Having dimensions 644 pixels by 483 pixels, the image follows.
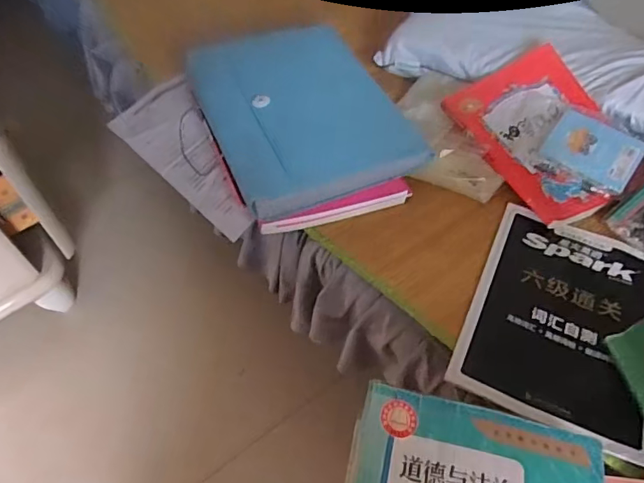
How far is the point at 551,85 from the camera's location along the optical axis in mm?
678

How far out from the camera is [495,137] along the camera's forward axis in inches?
25.77

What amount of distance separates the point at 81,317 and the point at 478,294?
0.879m

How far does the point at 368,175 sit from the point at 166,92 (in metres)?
0.339

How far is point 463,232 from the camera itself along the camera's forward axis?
58.2 cm

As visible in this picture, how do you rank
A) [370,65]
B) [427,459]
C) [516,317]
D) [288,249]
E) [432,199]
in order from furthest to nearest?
[370,65]
[288,249]
[432,199]
[516,317]
[427,459]

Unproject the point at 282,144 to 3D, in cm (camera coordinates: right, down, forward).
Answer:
(-5.1, -12.3, 63.6)

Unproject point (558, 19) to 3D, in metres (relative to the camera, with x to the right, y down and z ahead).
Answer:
(0.352, -0.331, 0.745)

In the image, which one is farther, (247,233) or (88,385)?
(88,385)

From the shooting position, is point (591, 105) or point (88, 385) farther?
point (88, 385)

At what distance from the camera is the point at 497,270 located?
550 millimetres

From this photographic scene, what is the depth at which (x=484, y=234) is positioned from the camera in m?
0.581

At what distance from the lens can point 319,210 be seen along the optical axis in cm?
61.3

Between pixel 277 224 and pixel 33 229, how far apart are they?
574 mm

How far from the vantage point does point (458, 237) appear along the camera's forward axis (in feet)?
1.894

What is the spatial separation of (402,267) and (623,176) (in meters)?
0.310

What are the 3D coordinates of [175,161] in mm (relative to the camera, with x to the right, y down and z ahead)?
(-203, -110, 690)

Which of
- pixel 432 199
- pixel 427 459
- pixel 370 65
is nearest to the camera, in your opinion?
pixel 427 459

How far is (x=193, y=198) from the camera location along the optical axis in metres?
0.664

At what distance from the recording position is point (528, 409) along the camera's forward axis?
44.8cm

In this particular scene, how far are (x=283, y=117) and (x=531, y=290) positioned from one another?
367mm

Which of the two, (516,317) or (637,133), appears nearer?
(516,317)

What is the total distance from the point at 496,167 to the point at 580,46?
0.250 meters
